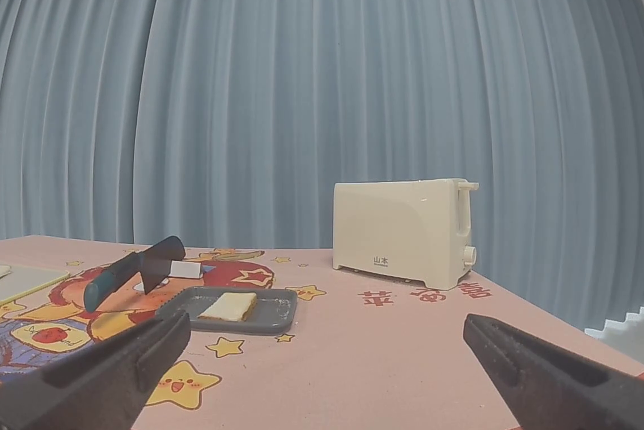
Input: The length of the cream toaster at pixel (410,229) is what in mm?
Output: 232
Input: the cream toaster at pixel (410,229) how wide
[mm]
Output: 149
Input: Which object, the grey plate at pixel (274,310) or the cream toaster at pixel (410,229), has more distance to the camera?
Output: cream toaster
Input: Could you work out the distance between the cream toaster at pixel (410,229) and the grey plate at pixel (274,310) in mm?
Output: 224
